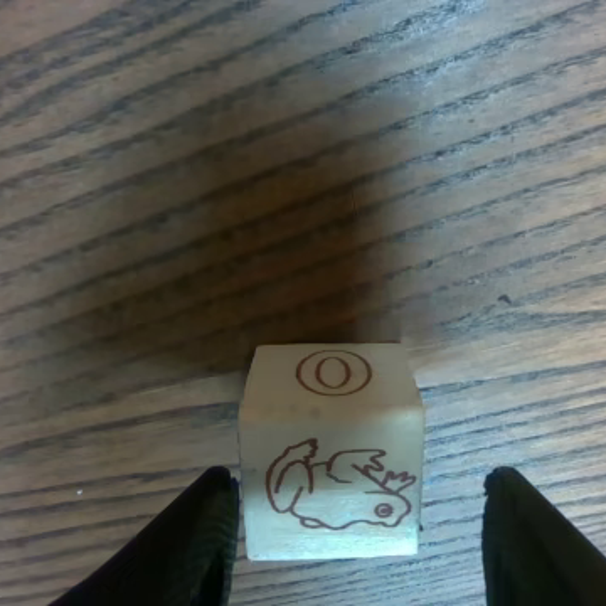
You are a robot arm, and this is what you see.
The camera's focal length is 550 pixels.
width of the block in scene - 2.9 cm
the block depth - 9.0 cm
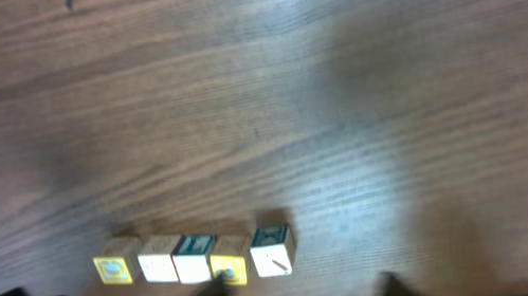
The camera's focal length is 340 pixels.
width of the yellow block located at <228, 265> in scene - 3.0 cm
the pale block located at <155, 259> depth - 29.6 cm
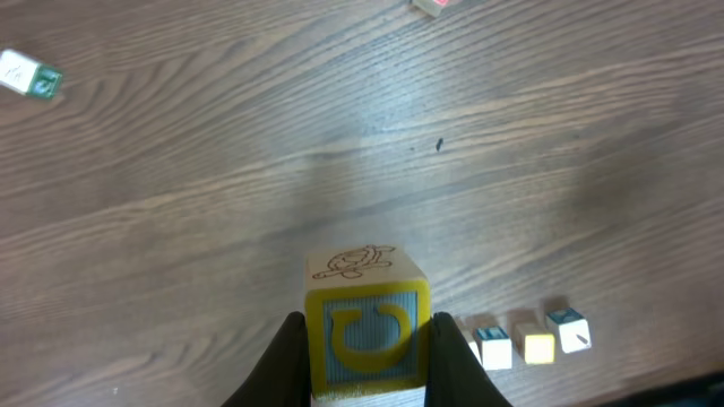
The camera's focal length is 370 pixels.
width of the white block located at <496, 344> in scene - 3.3 cm
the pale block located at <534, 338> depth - 37.7 cm
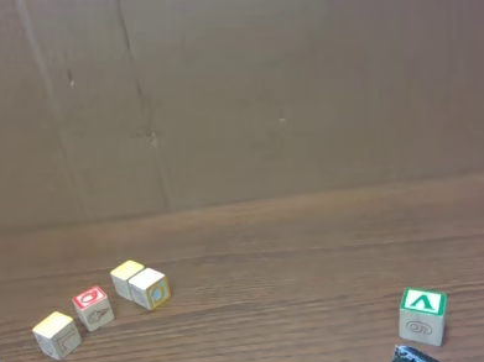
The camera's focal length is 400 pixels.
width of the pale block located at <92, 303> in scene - 3.3 cm
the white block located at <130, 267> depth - 45.9 cm
